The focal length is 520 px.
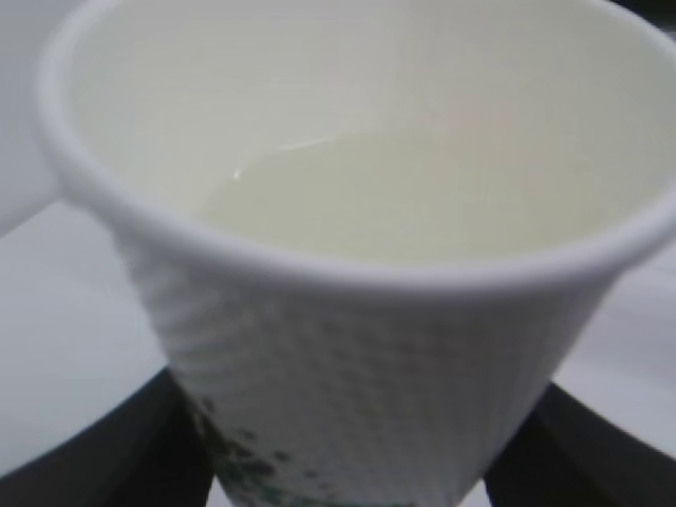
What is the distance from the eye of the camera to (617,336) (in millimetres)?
343

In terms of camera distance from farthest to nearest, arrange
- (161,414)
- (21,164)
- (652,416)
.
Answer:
1. (21,164)
2. (652,416)
3. (161,414)

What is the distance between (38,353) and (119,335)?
0.160ft

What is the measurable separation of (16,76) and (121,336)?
0.256 m

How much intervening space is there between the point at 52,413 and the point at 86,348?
4.9 cm

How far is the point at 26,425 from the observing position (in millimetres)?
295

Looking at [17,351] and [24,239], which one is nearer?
[17,351]

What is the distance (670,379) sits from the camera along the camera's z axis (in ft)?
1.054

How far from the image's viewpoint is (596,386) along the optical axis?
31.0 cm

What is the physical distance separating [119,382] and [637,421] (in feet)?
0.994

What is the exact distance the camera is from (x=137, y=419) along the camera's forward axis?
0.078 m

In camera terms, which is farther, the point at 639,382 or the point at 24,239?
the point at 24,239

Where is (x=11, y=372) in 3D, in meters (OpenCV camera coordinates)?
(-0.203, 0.084, 0.325)

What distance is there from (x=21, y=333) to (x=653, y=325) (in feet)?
1.382

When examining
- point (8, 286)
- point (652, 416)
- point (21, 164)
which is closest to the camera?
point (652, 416)

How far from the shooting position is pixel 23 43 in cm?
43.5

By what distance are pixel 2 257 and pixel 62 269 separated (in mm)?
54

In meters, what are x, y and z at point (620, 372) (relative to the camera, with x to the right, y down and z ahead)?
(0.172, 0.083, 0.320)

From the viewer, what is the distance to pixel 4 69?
432 mm

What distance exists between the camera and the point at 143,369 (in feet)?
1.076

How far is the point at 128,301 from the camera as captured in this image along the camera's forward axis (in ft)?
1.239

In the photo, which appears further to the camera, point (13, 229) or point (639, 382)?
point (13, 229)

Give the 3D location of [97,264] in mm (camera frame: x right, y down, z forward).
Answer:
(-188, 22, 409)
